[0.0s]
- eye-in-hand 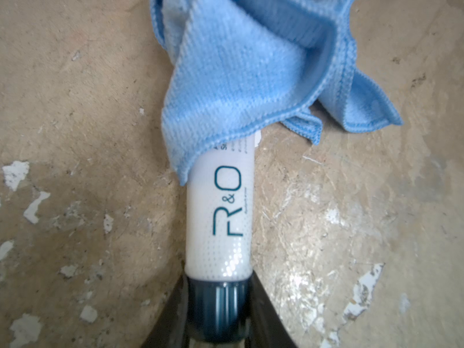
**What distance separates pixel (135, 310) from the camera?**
Around 9.3cm.

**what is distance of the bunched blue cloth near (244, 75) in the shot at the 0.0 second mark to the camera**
Around 8.0cm.

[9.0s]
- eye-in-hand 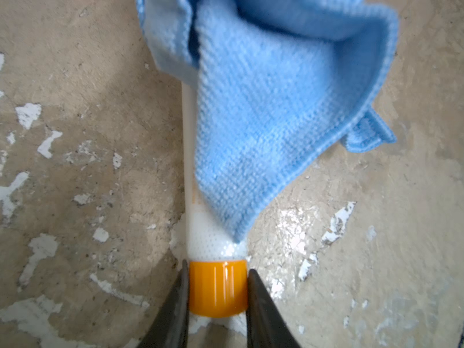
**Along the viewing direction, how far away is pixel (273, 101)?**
Around 7.1cm.

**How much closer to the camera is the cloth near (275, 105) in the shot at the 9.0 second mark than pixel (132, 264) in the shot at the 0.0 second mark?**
2.6cm.

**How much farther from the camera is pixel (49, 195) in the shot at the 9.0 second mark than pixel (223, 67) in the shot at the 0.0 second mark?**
2.4cm.

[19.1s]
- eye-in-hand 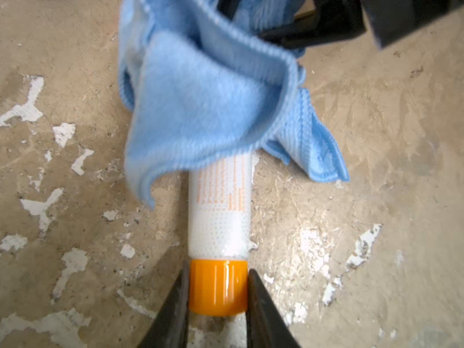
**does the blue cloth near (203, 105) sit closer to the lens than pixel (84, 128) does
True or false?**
True.

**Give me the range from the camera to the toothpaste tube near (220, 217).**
Around 9.6cm.

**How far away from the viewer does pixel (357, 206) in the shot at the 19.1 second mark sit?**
Around 13.3cm.

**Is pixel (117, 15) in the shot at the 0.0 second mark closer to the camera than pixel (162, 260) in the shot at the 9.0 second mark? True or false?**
False.

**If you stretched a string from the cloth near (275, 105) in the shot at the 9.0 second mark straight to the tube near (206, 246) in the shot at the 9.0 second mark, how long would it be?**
Around 6.3cm.

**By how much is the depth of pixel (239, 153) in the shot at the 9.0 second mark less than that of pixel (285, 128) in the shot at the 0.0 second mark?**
5.0cm.

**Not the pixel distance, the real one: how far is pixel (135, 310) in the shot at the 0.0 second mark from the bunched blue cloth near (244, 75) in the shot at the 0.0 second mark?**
Around 11.4cm.

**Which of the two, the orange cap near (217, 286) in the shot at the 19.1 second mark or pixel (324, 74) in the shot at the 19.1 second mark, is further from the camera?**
Pixel (324, 74) in the shot at the 19.1 second mark.

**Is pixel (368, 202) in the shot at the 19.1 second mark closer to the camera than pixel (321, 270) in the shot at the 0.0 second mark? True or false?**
False.

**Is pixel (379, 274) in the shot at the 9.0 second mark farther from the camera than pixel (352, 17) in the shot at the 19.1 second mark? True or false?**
True.

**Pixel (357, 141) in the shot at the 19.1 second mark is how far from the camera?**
Around 14.6cm.

